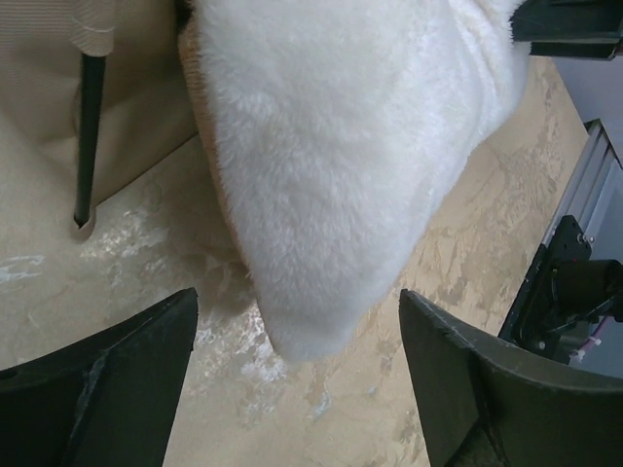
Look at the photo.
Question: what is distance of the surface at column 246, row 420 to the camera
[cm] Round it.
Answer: Around 25 centimetres.

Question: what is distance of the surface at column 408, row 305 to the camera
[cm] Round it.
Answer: Around 14 centimetres.

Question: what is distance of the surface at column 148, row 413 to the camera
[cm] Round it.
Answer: Around 10 centimetres.

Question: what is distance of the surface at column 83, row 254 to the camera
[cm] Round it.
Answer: Around 21 centimetres.

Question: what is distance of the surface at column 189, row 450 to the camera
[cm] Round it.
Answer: Around 23 centimetres.

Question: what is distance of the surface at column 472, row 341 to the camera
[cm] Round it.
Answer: Around 9 centimetres.

